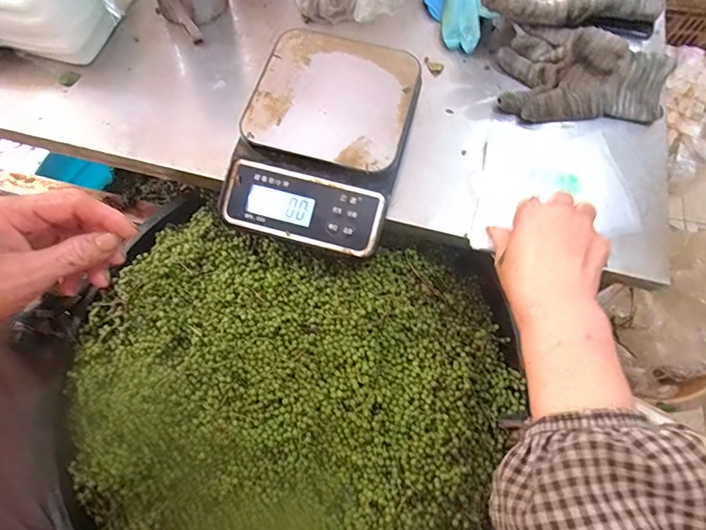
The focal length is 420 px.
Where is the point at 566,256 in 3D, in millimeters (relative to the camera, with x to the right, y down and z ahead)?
(150, -6, 298)

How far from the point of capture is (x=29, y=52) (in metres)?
0.44

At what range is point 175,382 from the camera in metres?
0.37

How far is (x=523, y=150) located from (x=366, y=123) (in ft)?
0.56

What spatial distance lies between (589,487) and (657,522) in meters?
0.03

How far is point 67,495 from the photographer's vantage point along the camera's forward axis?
38.0 cm

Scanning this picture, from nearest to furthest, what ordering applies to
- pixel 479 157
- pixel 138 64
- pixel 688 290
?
pixel 479 157 → pixel 138 64 → pixel 688 290

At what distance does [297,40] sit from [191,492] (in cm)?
42.7

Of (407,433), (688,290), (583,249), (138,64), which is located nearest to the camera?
(583,249)

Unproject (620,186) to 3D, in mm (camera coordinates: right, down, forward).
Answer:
(270, -79, 427)

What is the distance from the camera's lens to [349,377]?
37.0 cm

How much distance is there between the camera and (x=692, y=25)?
1.05 m

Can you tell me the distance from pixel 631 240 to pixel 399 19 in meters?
0.36

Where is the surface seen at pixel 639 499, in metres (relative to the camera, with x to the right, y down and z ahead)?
(0.137, 0.112, 0.202)

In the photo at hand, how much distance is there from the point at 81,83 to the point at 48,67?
3.1 centimetres

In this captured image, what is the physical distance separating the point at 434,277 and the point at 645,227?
207mm

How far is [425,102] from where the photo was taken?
0.47 m

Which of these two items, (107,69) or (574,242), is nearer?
(574,242)

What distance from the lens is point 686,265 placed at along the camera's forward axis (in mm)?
680

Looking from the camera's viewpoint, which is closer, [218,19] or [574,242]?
[574,242]

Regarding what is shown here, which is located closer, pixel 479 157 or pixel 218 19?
pixel 479 157

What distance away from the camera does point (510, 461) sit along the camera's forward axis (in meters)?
0.24

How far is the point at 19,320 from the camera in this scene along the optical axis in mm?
373
